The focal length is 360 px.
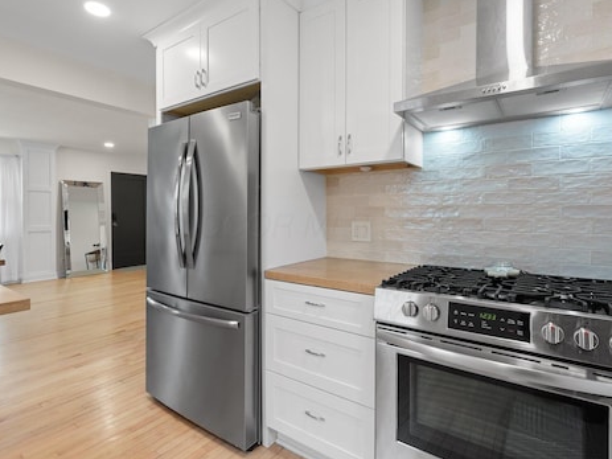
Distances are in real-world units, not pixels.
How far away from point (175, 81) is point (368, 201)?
57.5 inches

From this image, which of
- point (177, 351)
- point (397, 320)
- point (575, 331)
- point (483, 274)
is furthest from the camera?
point (177, 351)

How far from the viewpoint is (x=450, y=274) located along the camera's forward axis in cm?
172

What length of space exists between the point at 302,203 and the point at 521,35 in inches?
51.7

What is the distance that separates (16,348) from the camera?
320cm

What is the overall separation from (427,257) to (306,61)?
4.27 feet

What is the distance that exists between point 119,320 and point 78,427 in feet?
7.25

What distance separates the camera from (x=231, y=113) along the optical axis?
1.83m

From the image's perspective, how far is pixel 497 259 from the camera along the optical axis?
1856 mm

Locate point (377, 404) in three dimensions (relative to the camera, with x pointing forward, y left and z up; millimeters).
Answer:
(1489, -282, -701)

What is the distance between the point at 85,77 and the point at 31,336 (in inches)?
102

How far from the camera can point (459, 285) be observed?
1.46 metres

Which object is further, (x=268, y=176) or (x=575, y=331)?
(x=268, y=176)

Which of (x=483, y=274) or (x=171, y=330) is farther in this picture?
(x=171, y=330)

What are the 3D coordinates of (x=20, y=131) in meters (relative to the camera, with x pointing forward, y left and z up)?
(5.34, 4.45, 1.53)

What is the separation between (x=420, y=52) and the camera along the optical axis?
6.53 ft

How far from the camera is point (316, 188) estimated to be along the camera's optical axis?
7.60ft

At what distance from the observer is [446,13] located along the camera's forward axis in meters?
1.96

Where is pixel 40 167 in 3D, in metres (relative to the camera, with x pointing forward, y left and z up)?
(6.32, 4.88, 1.14)

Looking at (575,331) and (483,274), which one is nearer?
(575,331)

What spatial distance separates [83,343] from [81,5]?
2.86 metres

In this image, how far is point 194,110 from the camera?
249cm

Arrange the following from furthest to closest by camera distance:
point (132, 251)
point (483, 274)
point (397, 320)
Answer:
point (132, 251), point (483, 274), point (397, 320)
